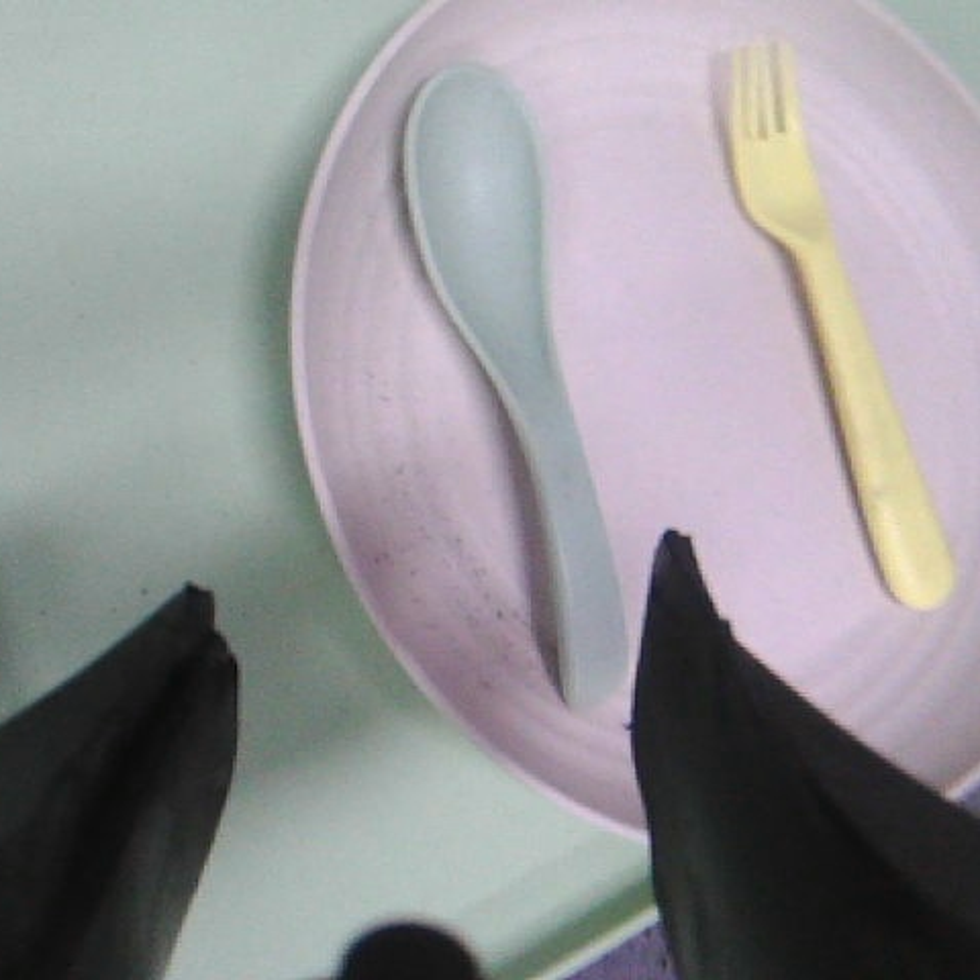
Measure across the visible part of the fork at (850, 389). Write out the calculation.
True span ≈ 15.6 cm
Endpoints: (742, 47), (919, 608)
Span in pixels = √((919 − 742)² + (608 − 47)²) = 588 px
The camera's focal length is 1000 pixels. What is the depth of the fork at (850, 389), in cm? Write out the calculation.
Distance = focal length × true span / span in pixels = 1000 × 15.6 / 588 = 26.5 cm
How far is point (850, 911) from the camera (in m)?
0.072
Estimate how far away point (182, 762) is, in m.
0.100
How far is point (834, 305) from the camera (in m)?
0.264
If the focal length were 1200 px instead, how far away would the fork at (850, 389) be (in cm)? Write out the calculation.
Distance = focal length × true span / span in pixels = 1200 × 15.6 / 588 = 31.8 cm
